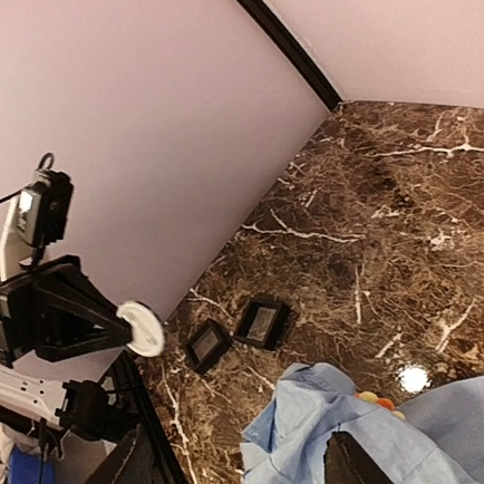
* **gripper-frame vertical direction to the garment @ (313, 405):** Down
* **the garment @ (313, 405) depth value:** 0.269 m
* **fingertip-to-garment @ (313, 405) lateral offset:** Right by 0.056 m
